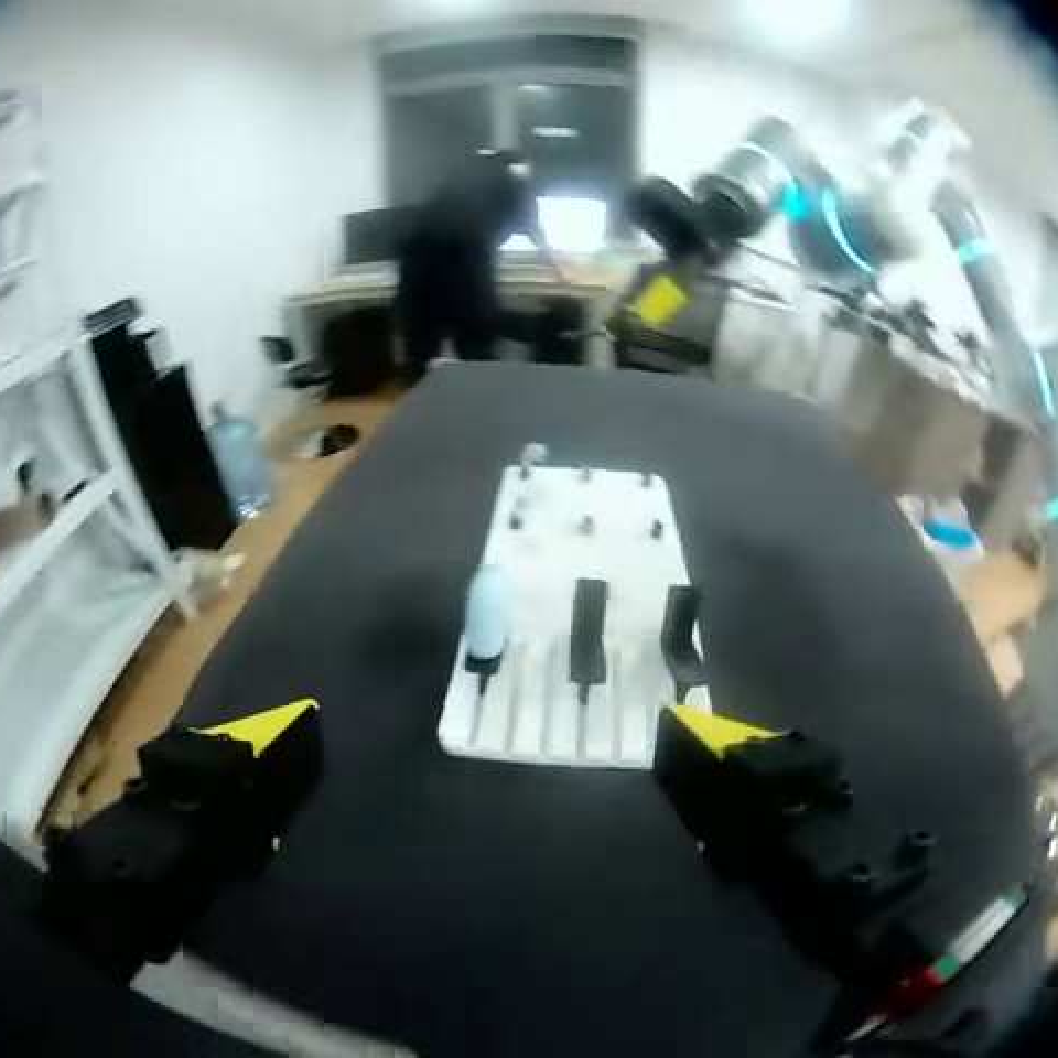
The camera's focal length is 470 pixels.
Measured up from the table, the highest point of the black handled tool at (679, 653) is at 4.2 cm.
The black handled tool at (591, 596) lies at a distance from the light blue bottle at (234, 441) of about 171.9 cm.
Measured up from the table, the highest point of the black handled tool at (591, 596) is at 4.0 cm.
